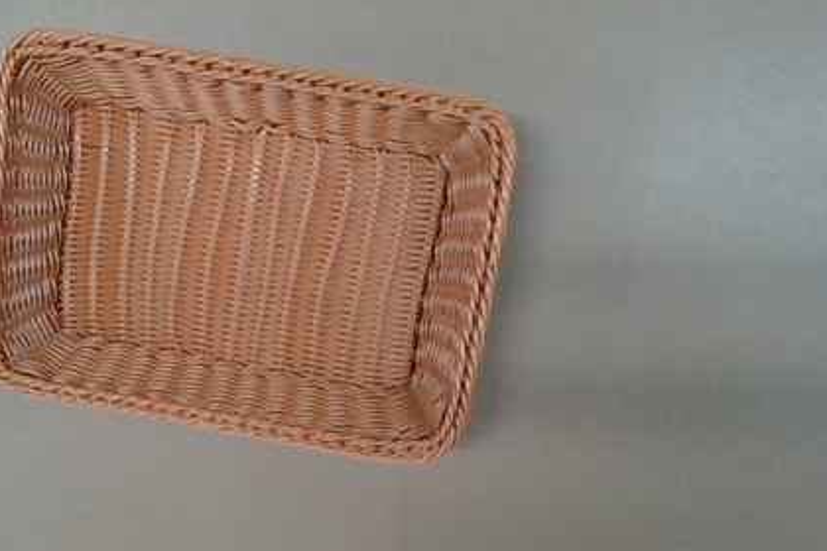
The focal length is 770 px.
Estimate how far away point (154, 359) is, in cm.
57.4
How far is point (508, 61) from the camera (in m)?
0.535
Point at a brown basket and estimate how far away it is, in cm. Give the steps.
Location: (249, 246)
Opposite edges: (203, 424), (264, 63)
Size in the image = sqrt((264 - 203)^2 + (424 - 63)^2) = 366 px
True size ≈ 24.4 cm
Distance from the camera = focal length * true size / size in the image = 770 * 24.4 / 366 = 51.3 cm
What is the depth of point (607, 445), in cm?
57.8
